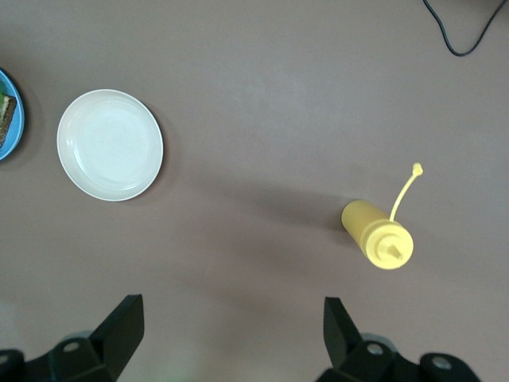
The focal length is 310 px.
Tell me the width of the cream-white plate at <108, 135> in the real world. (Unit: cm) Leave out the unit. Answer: 19.5
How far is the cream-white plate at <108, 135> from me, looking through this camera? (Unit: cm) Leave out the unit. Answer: 56.5
